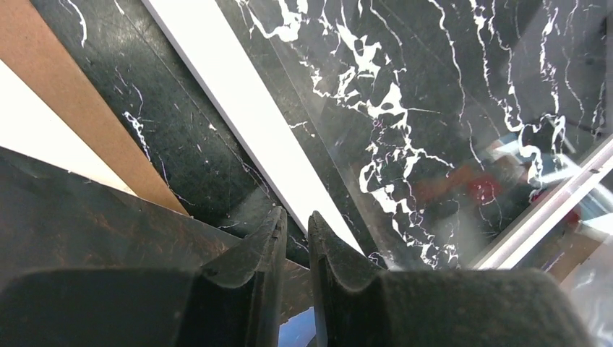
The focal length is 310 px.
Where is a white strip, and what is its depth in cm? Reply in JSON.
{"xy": [190, 19], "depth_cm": 14.1}
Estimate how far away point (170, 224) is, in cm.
16.1
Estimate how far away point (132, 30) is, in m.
0.14
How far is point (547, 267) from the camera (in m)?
0.38
